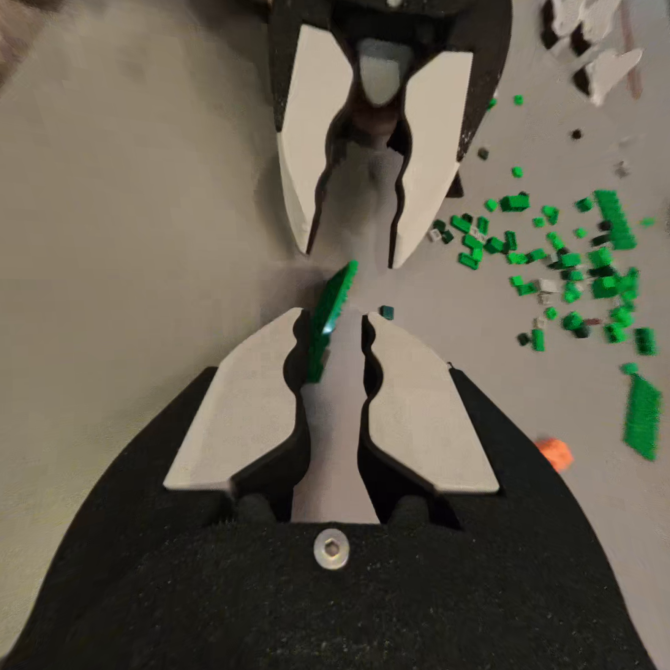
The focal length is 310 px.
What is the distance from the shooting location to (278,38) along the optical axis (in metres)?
0.132

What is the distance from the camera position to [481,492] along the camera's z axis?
0.202ft

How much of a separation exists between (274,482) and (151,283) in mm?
123

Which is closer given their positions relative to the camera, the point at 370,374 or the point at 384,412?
the point at 384,412

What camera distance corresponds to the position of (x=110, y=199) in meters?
0.149

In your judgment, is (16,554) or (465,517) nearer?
(465,517)

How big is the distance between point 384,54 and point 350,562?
0.200m

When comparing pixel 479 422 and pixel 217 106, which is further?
pixel 217 106

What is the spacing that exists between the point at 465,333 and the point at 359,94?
0.158m

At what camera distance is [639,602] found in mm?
209

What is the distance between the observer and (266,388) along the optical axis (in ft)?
0.279

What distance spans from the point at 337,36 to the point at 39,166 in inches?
5.75

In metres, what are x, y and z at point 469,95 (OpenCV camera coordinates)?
(0.058, -0.102, 0.132)

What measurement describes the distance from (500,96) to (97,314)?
1.215ft

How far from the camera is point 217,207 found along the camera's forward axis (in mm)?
167

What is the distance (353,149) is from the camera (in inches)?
8.29

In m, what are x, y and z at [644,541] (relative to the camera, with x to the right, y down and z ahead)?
(0.229, 0.153, 0.224)

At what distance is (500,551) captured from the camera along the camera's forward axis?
0.052 m

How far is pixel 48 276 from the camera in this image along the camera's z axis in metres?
0.133

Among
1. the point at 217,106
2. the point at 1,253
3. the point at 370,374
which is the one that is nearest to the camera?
the point at 370,374

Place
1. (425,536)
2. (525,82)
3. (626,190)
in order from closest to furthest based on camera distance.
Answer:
(425,536) → (525,82) → (626,190)

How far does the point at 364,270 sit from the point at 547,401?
0.166 m

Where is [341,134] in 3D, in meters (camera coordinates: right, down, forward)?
(0.004, -0.136, 0.209)
